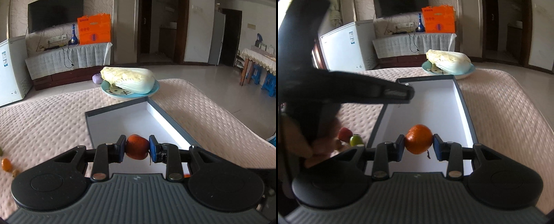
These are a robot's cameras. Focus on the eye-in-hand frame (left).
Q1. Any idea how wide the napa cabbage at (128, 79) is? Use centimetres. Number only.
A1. 7.5

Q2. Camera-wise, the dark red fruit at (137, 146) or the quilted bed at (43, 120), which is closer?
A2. dark red fruit

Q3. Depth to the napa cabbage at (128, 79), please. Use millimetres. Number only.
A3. 404

